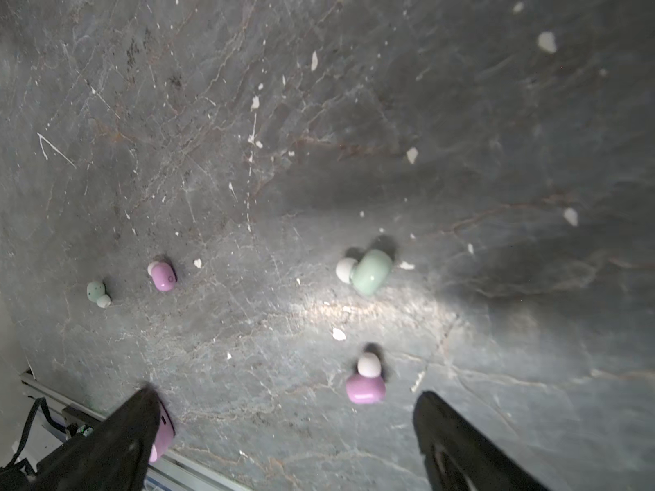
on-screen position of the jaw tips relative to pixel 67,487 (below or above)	above
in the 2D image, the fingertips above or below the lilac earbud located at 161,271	below
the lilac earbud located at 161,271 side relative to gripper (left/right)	left
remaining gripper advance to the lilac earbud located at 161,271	0.122 m
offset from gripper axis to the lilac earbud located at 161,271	left: 0.096 m, down: 0.025 m
